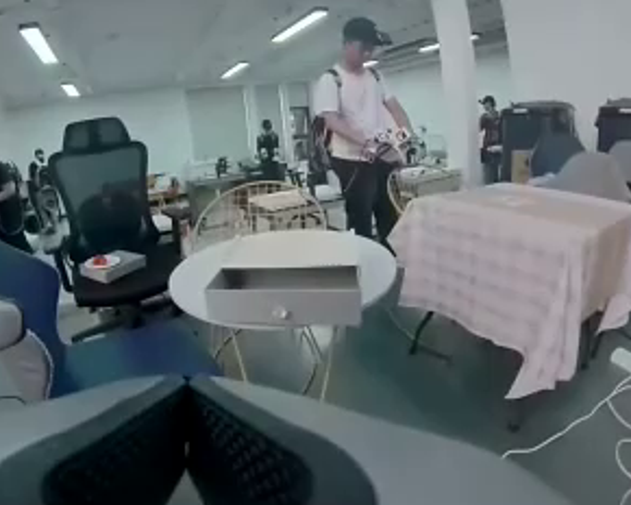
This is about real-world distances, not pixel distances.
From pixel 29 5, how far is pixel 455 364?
4.221 m

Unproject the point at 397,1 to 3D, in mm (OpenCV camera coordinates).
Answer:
(1223, -3021, 3608)

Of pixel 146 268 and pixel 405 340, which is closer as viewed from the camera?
pixel 146 268

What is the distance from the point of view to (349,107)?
1.937 m

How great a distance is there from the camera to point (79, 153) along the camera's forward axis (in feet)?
4.200

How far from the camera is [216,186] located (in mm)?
4122

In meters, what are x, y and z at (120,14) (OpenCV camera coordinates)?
(-1.976, -2.699, 2.652)

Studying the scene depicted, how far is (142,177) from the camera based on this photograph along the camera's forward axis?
1.497 metres

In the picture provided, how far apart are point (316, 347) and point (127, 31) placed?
14.042 ft

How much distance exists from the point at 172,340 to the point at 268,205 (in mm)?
1509

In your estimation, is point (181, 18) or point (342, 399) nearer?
point (342, 399)

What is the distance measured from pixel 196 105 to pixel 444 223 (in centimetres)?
481.5

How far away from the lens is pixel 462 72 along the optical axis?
2851 mm

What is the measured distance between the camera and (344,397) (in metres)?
1.273

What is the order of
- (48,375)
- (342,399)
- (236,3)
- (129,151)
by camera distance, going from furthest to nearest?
(236,3) → (129,151) → (342,399) → (48,375)

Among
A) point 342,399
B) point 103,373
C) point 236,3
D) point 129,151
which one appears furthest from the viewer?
point 236,3

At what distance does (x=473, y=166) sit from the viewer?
3173 mm

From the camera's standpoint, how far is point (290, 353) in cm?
156.0

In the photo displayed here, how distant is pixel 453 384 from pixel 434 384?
7.9 cm

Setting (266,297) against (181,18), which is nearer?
(266,297)

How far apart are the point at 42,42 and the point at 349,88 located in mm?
3038

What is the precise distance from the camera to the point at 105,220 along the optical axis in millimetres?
1395

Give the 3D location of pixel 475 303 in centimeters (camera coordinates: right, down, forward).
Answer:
(52.2, 16.6, 110.4)
